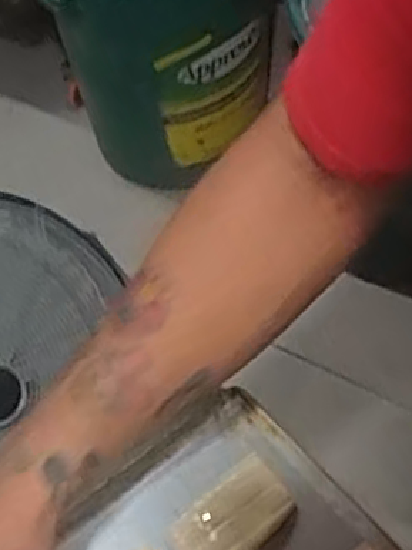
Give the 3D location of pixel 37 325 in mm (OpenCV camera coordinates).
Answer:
(-238, 71, 1213)

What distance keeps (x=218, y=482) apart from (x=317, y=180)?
23.8 centimetres

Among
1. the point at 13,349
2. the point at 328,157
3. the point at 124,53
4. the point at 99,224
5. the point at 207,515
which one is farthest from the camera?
the point at 99,224

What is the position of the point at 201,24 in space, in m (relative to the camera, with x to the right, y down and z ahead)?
(-0.007, -0.420, 1.415)

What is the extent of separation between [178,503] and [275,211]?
231 millimetres

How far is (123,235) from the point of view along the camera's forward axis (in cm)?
186.8

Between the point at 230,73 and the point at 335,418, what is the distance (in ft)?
2.08

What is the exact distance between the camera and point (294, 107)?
16.95 inches

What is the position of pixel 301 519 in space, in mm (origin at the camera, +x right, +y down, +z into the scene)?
(64, 164, 577)

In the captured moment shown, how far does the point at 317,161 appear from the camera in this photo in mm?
440

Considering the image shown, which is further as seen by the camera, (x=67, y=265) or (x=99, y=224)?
(x=99, y=224)

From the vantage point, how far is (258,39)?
1.50m

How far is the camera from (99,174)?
1867 millimetres

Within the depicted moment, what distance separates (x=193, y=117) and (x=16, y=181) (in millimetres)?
498

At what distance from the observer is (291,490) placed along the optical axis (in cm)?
58.4

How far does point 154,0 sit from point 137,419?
1016 mm

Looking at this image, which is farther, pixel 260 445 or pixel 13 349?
pixel 13 349

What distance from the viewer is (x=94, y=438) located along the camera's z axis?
17.31 inches

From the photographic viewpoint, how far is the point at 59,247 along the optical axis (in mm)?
1205

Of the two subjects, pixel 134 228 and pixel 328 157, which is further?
pixel 134 228

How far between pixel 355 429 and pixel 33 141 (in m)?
0.95

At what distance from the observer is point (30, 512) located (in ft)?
1.43

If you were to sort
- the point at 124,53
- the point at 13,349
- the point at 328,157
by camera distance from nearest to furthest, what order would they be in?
the point at 328,157
the point at 13,349
the point at 124,53
